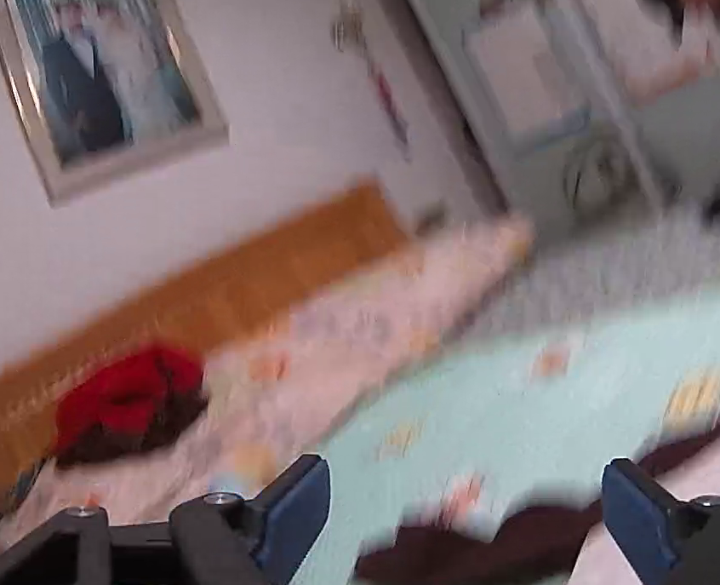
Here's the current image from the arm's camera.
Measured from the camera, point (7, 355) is 1.651 meters away.
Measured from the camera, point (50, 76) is 1.933 meters away.
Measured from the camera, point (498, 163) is 3.094 meters away.
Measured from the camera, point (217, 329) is 1.905 meters away.
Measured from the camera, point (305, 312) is 1.792 meters away.
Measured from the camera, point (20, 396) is 1.551 meters away.
